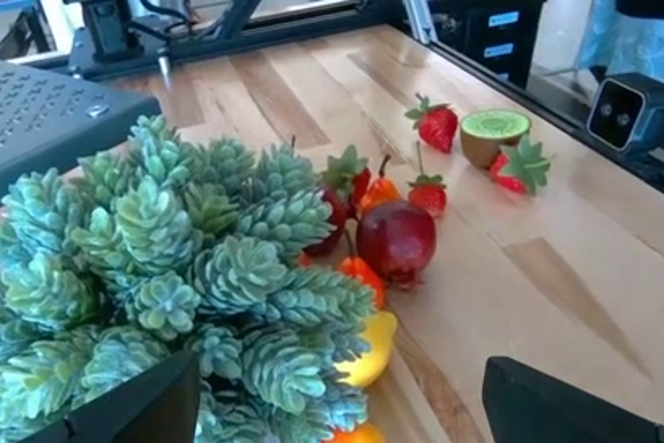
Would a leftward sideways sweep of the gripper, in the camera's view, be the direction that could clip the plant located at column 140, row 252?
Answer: yes
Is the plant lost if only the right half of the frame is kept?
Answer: yes
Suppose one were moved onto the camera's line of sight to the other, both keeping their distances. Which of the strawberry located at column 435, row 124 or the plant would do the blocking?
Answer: the plant
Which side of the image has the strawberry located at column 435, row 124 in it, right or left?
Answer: right
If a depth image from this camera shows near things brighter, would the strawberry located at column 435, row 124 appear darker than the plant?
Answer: yes
